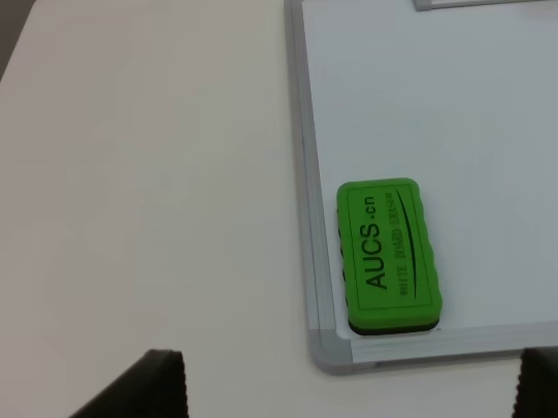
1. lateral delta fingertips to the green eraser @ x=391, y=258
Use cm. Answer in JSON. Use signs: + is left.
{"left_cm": -3.4}
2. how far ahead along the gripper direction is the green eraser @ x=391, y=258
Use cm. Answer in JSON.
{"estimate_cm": 25.6}
